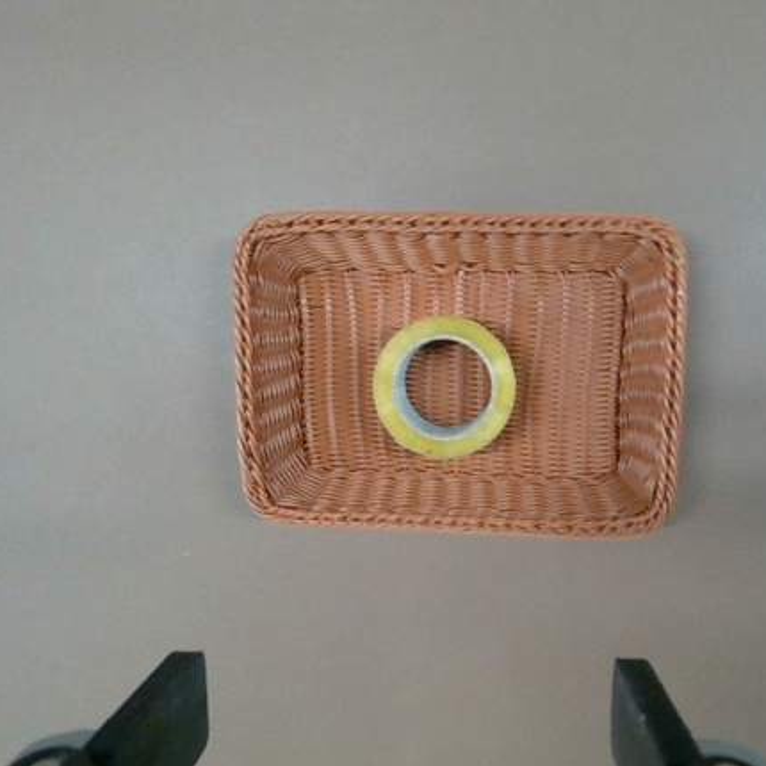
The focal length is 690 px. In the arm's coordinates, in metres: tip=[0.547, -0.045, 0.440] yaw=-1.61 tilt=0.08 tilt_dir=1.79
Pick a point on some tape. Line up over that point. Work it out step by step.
Tape: at (419, 435)
Going straight down, the gripper lands at: (484, 451)
Offset right in the image ≈ -0.051 m
Offset up in the image ≈ 0.019 m
Image right, in the arm's axes = (cos(yaw), sin(yaw)) = (cos(-1.61), sin(-1.61)) = (-0.039, -0.999)
Image up, in the arm's axes = (-sin(yaw), cos(yaw)) = (0.999, -0.039)
Move = offset right * image right + offset up * image up = -0.051 * (-0.039, -0.999) + 0.019 * (0.999, -0.039) = (0.021, 0.050) m
Target = tip + move = (0.547, -0.045) + (0.021, 0.050) = (0.568, 0.005) m
Distance to move = sqrt(0.021^2 + 0.050^2) = 0.054 m
Lined up before the move (within 0.02 m)? 0.054 >= 0.02, so no
